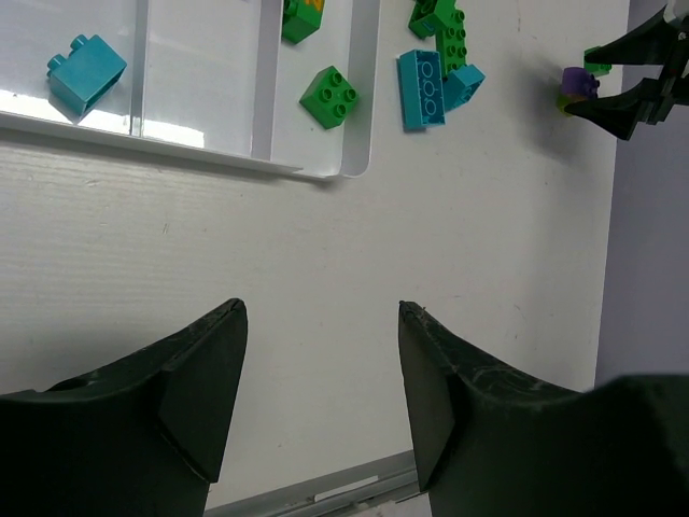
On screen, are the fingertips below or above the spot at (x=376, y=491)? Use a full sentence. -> The fingertips appear above the spot at (x=376, y=491) in the picture.
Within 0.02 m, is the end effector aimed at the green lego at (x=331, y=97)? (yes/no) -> No.
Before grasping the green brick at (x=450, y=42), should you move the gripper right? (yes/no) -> Yes.
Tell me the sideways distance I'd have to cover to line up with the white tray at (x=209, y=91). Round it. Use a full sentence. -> The side-to-side move that centers the gripper on the white tray at (x=209, y=91) is 0.08 m to the left.
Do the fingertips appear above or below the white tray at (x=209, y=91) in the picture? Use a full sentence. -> The fingertips appear below the white tray at (x=209, y=91) in the picture.
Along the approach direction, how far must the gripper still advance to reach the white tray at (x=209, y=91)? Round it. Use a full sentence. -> In the pointing direction, the distance still to close between the jaws and the white tray at (x=209, y=91) is 0.18 m.
